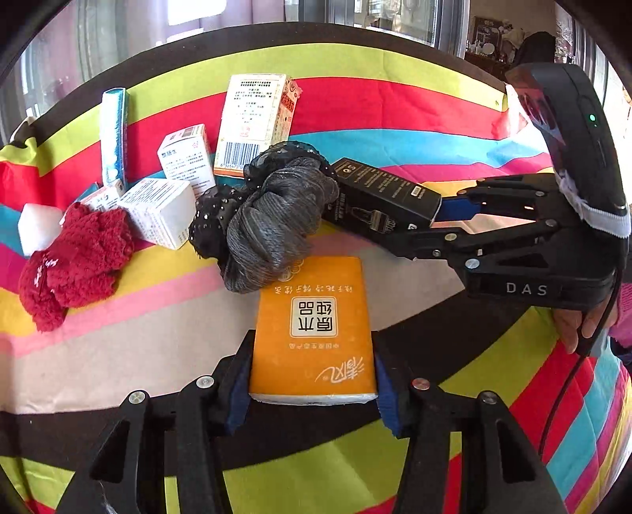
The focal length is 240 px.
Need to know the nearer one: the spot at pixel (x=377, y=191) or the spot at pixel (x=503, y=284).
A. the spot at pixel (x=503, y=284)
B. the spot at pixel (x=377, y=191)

A

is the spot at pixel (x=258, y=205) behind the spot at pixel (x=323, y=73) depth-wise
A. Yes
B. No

B

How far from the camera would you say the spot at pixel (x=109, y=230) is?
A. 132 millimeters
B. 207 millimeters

A

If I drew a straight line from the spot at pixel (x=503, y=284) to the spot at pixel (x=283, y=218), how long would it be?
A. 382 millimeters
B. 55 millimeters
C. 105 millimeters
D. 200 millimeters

C

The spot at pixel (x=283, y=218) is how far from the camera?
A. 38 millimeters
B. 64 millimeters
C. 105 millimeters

C

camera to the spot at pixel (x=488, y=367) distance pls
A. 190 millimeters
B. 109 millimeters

B

